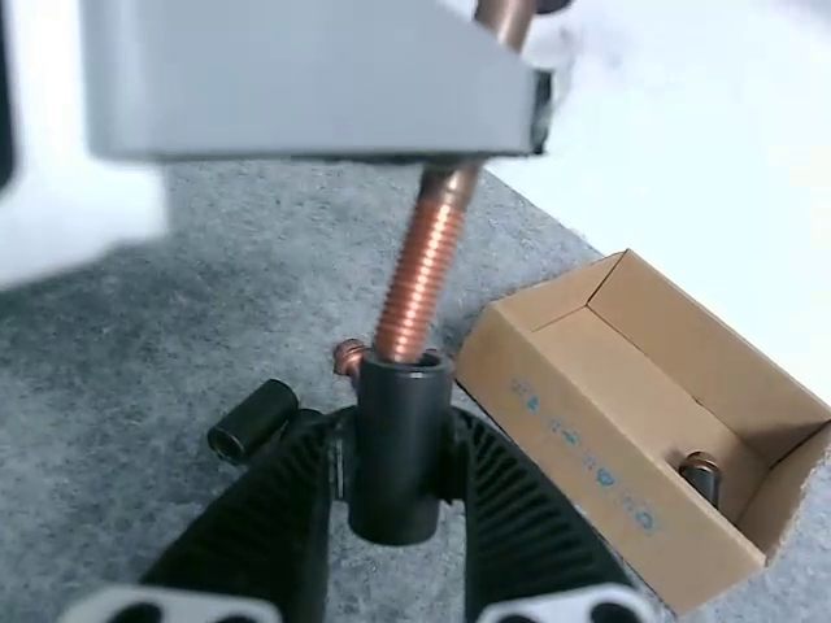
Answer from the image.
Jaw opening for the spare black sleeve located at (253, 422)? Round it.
2 centimeters or so.

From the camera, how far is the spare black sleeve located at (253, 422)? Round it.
Roughly 23 centimeters.

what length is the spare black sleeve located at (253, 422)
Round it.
I'd guess 4 centimeters.

